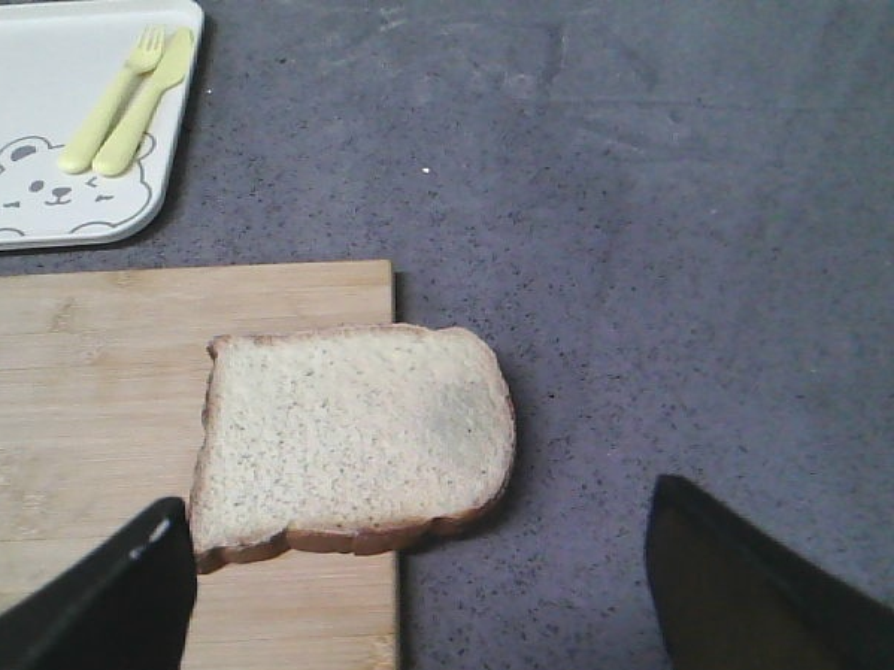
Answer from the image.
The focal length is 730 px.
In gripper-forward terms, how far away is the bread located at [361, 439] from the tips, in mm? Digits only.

190

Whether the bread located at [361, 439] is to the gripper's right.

No.

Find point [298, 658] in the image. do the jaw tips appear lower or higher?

Higher.

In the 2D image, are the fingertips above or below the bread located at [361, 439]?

Below.

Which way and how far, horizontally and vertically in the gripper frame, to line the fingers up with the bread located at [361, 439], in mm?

left by 26 and down by 84

